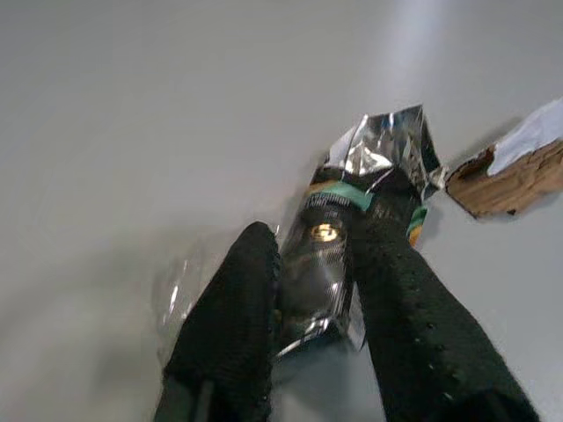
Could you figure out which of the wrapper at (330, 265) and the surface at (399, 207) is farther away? The surface at (399, 207)
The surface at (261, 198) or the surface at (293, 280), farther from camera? The surface at (261, 198)
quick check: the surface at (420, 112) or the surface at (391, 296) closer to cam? The surface at (391, 296)
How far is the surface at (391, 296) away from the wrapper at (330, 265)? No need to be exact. About 4 cm
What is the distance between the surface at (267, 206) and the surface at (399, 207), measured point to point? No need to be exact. About 6 cm
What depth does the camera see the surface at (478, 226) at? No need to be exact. About 17 cm
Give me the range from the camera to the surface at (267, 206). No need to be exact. About 17 cm
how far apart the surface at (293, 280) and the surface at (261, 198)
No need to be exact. About 7 cm
